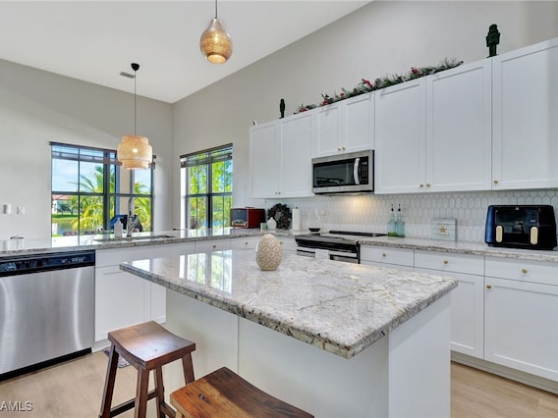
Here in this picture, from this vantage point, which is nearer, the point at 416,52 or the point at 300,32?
the point at 416,52

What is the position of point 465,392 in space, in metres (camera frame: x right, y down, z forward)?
(1.25, 1.24, 2.07)

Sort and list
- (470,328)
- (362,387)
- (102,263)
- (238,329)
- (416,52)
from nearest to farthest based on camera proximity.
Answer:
(362,387), (238,329), (470,328), (102,263), (416,52)

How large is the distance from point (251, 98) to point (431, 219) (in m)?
3.39

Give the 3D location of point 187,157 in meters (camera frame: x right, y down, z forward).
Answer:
(-1.94, -1.09, 6.52)

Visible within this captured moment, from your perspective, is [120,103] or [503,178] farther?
[120,103]

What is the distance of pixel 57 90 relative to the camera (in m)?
5.27

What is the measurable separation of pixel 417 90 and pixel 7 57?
586cm

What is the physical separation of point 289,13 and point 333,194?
229 centimetres

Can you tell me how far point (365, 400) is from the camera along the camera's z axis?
100 cm

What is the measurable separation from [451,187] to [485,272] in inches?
29.5

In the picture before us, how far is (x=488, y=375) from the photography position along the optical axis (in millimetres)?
2277

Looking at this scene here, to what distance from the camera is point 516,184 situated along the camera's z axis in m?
2.30

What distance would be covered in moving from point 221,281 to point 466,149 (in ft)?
7.55

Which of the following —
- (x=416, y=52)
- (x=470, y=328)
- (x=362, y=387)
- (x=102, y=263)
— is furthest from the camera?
(x=416, y=52)

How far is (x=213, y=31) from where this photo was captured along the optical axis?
220 centimetres

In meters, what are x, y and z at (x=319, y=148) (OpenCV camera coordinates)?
(0.48, -0.71, 3.62)

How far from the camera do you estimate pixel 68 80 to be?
17.7 feet

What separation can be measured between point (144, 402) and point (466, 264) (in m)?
2.24

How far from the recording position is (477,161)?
8.11 feet

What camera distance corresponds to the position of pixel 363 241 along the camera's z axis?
287 cm

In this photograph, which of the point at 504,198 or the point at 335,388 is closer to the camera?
the point at 335,388

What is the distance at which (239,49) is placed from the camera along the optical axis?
4594 mm
